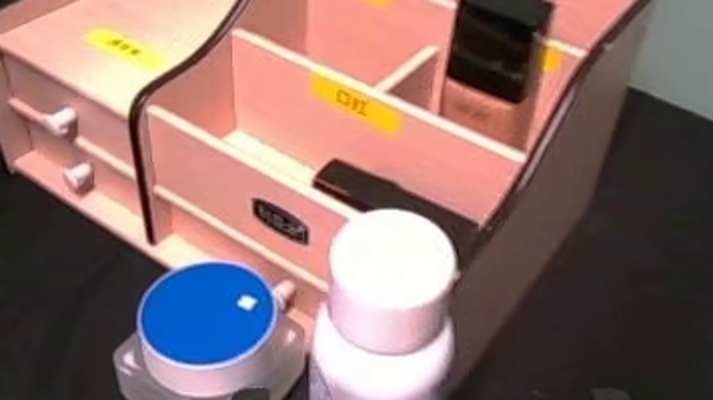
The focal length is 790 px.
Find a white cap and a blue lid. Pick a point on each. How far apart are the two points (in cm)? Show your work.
White cap: at (391, 261), depth ≈ 21.9 cm
Blue lid: at (209, 313), depth ≈ 31.0 cm
Gap across the image ≈ 7.9 cm
Depth gap = 31.0 - 21.9 = 9.1 cm
Distance = sqrt(gap across the image^2 + depth gap^2) = sqrt(7.9^2 + 9.1^2) = 12.1 cm
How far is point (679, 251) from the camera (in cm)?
43.5
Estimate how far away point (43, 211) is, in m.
0.420
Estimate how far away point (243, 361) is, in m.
0.296
